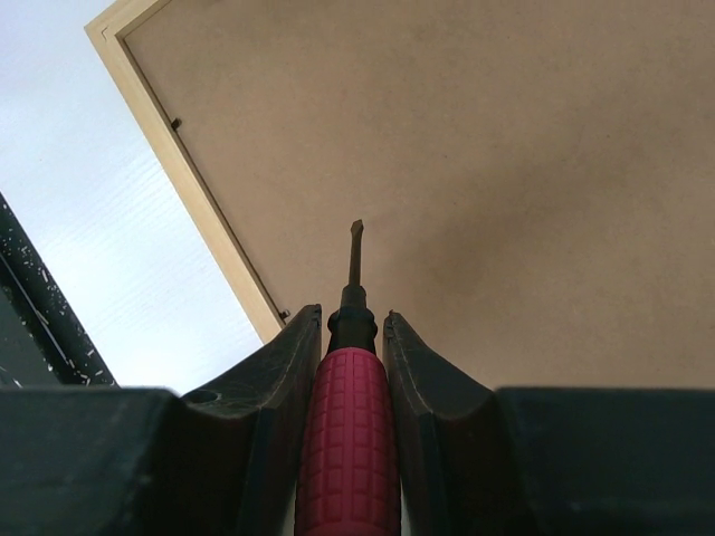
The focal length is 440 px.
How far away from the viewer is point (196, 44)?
0.255 m

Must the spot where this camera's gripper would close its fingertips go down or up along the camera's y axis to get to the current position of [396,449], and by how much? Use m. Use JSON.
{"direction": "down", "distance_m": 0.021}

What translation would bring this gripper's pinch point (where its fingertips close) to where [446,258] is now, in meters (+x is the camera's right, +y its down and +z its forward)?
(0.051, -0.023, 0.094)

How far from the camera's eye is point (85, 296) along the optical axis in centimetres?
29.2

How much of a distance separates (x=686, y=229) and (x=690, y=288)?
0.031 m

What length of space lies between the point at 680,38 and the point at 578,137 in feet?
0.213

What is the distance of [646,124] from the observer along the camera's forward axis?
8.65 inches

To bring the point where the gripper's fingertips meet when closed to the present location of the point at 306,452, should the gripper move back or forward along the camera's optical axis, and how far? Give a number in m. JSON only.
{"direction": "back", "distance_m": 0.054}

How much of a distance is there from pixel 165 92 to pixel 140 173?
53mm

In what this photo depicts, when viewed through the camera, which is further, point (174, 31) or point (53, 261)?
point (53, 261)

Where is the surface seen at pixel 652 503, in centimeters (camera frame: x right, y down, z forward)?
(2.0, 1.6, 2.9)

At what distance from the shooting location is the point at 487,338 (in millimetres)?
244

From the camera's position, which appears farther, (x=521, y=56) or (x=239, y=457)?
(x=521, y=56)

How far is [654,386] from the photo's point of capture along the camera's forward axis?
0.232 m

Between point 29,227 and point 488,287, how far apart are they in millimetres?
303

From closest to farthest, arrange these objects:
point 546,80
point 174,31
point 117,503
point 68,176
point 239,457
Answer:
point 117,503 → point 239,457 → point 546,80 → point 174,31 → point 68,176

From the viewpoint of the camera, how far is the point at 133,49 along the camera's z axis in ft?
0.859

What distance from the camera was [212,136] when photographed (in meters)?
0.259

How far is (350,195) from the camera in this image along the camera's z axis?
0.816 feet

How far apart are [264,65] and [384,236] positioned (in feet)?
0.393

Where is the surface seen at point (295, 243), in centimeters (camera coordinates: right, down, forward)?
(-3.7, -1.4, 25.7)

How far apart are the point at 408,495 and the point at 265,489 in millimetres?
27

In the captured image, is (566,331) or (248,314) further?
(248,314)

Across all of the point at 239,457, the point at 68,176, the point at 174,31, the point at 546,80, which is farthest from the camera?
the point at 68,176

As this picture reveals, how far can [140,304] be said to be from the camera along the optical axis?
28.6 centimetres

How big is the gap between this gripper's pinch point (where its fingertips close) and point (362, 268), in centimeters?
10.4

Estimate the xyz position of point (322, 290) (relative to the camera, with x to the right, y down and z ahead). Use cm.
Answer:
(-2.2, 1.4, 25.7)
